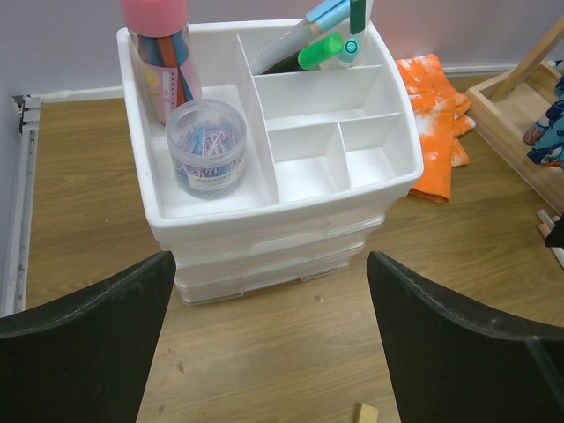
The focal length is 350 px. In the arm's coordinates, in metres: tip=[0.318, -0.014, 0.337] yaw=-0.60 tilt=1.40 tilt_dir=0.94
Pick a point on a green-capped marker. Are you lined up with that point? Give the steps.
Green-capped marker: pixel (328, 48)
Where the gripper would land if lowered straight down: (242, 359)
Gap right in the picture ≈ 0.047 m
Gap up in the picture ≈ 0.193 m
Picture right, in the arm's axes = (cos(yaw), sin(yaw)) = (cos(-0.60), sin(-0.60)) = (0.825, -0.565)
Picture up, in the arm's axes = (-sin(yaw), cos(yaw)) = (0.565, 0.825)
Move = gap right * picture right + gap up * picture up = 0.047 * (0.825, -0.565) + 0.193 * (0.565, 0.825) = (0.148, 0.133) m
Goal = tip + move = (0.318, -0.014) + (0.148, 0.133) = (0.466, 0.119) m
Length of the move = sqrt(0.148^2 + 0.133^2) = 0.199 m
Lined up (within 0.02 m)? 0.199 >= 0.02, so no
